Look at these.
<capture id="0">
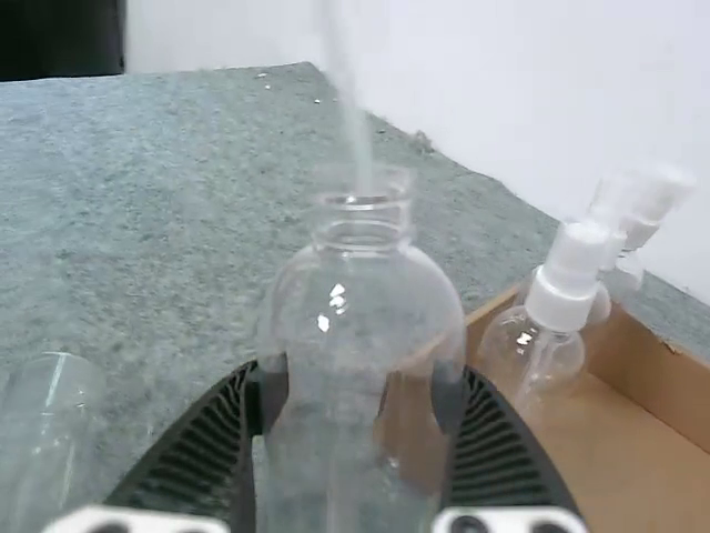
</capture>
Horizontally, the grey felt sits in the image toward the left.
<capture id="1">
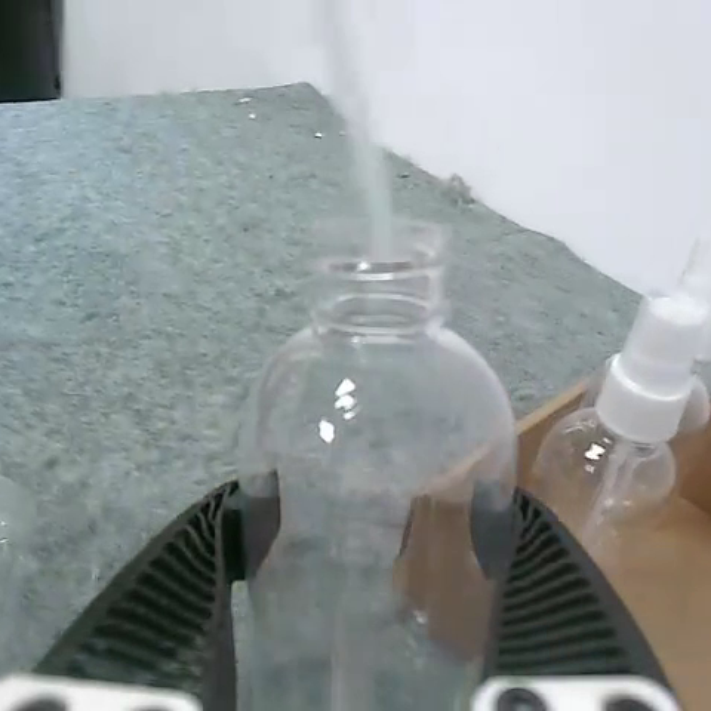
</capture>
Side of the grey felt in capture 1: left.
